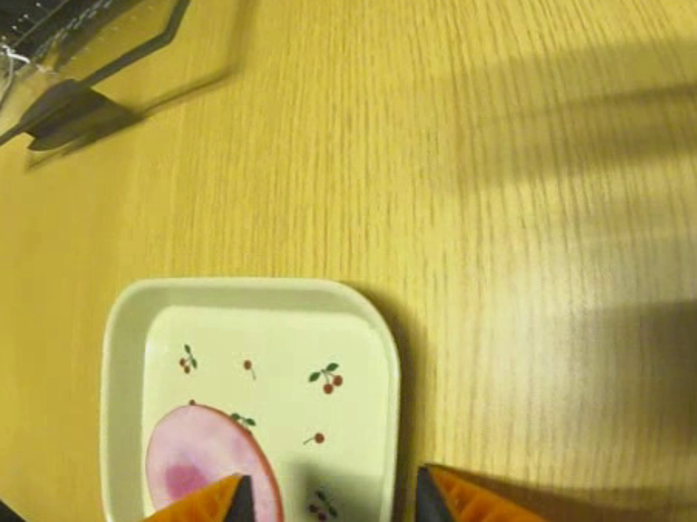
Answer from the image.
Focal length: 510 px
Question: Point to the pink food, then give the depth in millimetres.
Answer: (x=195, y=450), 186 millimetres

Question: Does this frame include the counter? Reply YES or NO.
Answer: YES.

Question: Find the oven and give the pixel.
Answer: I'd need a view that shows the oven, and this one doesn't.

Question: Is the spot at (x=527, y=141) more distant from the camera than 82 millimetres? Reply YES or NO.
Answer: YES.

